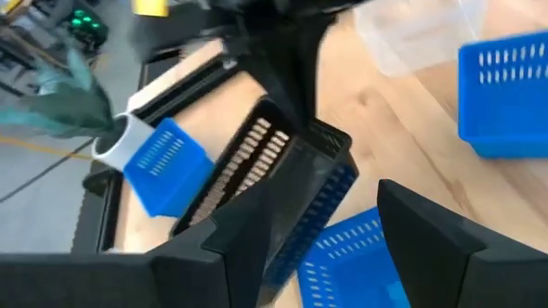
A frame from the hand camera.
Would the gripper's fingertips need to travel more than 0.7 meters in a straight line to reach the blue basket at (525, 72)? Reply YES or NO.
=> NO
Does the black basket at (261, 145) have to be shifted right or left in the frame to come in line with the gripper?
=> Right
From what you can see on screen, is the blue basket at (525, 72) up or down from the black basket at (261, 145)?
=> Up
